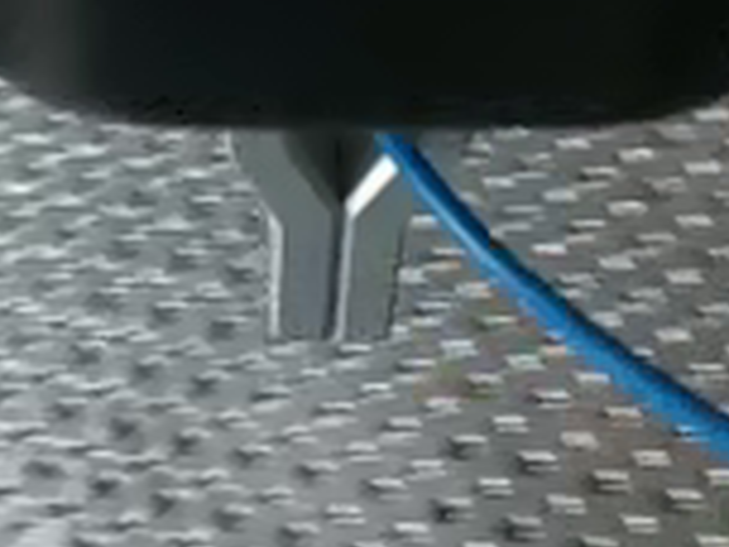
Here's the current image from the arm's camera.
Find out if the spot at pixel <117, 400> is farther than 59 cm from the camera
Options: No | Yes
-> No
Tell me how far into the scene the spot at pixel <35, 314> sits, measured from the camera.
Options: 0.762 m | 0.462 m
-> 0.462 m
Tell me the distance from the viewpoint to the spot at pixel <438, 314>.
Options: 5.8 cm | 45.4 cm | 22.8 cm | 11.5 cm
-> 45.4 cm
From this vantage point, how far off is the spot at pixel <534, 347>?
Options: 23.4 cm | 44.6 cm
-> 44.6 cm
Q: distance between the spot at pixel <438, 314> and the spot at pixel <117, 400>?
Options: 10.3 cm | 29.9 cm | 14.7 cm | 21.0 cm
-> 10.3 cm
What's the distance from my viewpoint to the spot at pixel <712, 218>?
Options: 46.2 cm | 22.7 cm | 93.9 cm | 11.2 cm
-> 46.2 cm
